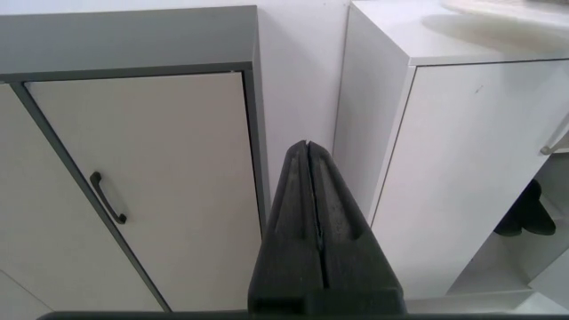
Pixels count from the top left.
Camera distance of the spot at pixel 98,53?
I'd estimate 36.9 cm.
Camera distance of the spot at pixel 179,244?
I'd estimate 56.1 cm.
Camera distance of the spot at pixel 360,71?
I'd estimate 54.1 cm.
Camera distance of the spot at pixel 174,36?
I'd estimate 40.9 cm.
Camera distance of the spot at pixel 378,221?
I'd estimate 58.0 cm.
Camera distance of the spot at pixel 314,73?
I'd estimate 67.6 cm.
